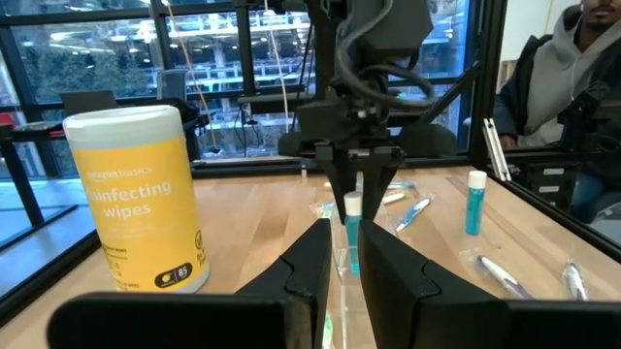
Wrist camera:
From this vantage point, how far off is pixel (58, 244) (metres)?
About 2.343 metres.

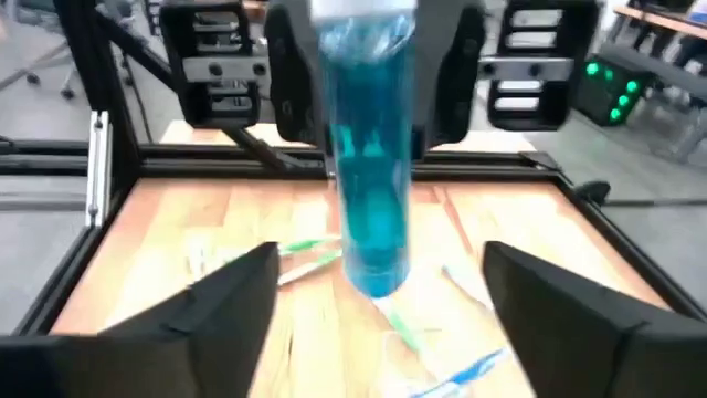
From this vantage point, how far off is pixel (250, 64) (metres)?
About 0.161 metres.

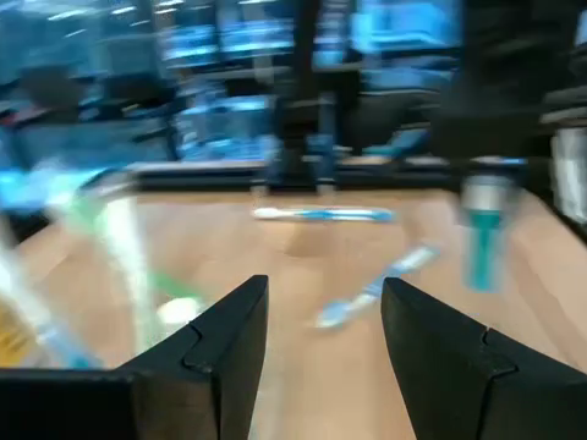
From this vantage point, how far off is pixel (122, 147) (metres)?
About 3.104 metres.

